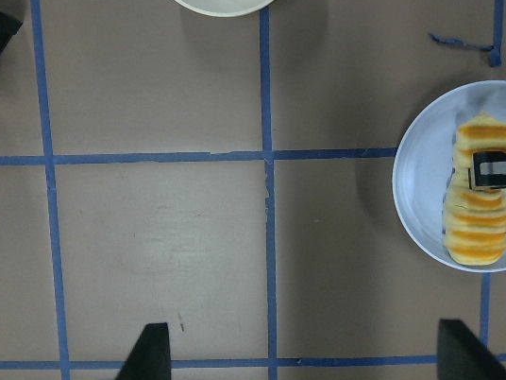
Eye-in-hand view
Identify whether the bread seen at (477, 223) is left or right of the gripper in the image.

Confirmed: right.

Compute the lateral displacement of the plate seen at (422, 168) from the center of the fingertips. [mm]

Roughly 153 millimetres to the right for the plate seen at (422, 168).

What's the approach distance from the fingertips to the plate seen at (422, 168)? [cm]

That'd be 31.8 centimetres.

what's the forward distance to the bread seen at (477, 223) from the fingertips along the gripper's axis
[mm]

About 275 millimetres along the axis.

